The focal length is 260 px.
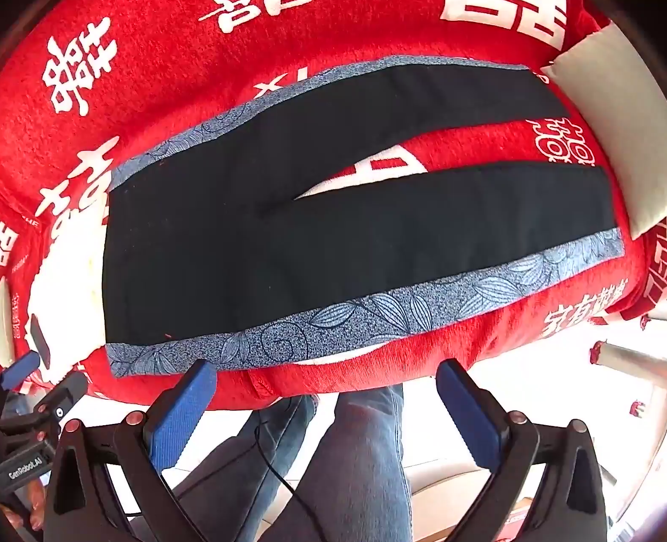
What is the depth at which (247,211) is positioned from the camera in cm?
27.2

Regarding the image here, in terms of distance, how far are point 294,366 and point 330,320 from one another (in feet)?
0.272

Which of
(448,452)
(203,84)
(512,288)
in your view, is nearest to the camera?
(512,288)

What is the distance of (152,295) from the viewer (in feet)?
0.893

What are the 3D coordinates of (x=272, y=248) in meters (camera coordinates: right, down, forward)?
(-0.060, -0.022, 0.254)

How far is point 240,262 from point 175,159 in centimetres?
21.6

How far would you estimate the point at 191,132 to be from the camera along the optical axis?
0.323 m

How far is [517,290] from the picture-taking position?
0.228m

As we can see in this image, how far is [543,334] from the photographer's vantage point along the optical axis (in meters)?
0.271

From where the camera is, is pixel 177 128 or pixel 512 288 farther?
pixel 177 128

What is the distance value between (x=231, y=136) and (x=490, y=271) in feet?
1.190

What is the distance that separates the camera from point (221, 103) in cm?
35.4

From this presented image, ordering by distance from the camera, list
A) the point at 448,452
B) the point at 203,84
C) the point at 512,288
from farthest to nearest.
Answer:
the point at 448,452 → the point at 203,84 → the point at 512,288

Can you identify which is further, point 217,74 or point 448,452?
point 448,452

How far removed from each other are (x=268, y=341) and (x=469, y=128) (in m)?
0.348

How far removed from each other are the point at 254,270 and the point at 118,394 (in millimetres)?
382

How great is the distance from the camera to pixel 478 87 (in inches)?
10.54

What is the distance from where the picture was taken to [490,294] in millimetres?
232

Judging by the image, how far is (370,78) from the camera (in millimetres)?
285

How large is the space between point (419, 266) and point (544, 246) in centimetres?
16.2

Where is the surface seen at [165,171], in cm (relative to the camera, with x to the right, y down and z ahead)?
(-24.5, -15.1, 30.8)

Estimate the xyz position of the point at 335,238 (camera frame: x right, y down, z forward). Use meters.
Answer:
(0.002, -0.030, 0.245)
